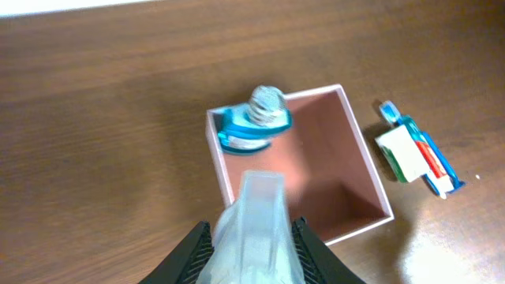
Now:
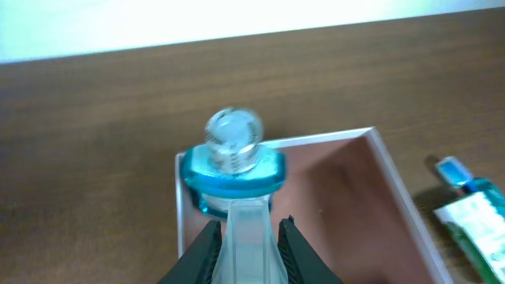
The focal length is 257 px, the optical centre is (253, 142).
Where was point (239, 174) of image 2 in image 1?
[264, 125]
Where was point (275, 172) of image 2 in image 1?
[286, 123]
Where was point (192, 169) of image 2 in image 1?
[234, 122]
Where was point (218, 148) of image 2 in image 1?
[262, 112]
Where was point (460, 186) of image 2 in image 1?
[392, 121]
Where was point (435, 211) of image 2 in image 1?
[375, 139]
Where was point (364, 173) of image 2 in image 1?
[333, 117]
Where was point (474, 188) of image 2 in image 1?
[401, 123]
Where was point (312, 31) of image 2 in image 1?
out of view
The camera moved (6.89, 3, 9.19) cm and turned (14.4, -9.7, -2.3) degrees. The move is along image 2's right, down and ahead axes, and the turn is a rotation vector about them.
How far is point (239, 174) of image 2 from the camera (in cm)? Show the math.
Match in image 1: (264, 125)
Lens distortion: small
Without the rotation = (264, 125) rotated by (-14.4, 9.7, 2.3) degrees = (308, 192)
Shift in x = 308 - 239 = 69 px
Pixels from centre = 308 - 253 = 55 px
Depth = (focal length × move right - pixels from centre × move ahead) / shift = (257 × 6.89 - 55 × 9.19) / 69 = (1770.73 - 505.45) / 69 = 1265.28 / 69 = 18.3 cm
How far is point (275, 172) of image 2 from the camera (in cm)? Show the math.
Match in image 1: (286, 123)
Lens distortion: small
Without the rotation = (286, 123) rotated by (-14.4, 9.7, 2.3) degrees = (332, 191)
Shift in x = 332 - 275 = 57 px
Pixels from centre = 332 - 253 = 79 px
Depth = (focal length × move right - pixels from centre × move ahead) / shift = (257 × 6.89 - 79 × 9.19) / 57 = (1770.73 - 726.01) / 57 = 1044.72 / 57 = 18.3 cm
